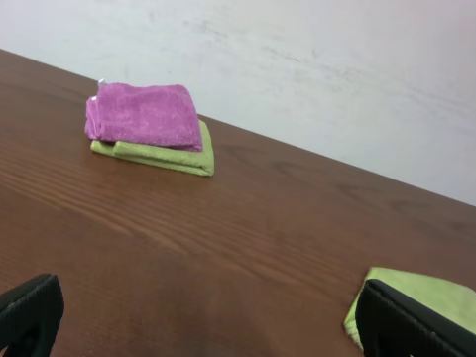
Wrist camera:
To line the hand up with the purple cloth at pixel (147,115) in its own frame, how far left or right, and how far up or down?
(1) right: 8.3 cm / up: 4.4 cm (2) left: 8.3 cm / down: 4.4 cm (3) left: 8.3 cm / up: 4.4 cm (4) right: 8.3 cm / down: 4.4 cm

2

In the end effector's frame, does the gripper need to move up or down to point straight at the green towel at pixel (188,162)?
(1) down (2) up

1

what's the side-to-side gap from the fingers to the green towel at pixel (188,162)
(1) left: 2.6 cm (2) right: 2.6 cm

1

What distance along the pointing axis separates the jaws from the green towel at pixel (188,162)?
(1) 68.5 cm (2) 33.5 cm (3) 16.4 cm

2

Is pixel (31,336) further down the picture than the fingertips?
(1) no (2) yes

2

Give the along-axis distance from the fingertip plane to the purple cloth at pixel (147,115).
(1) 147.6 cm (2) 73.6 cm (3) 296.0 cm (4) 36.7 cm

4

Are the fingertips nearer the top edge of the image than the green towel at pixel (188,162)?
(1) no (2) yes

1

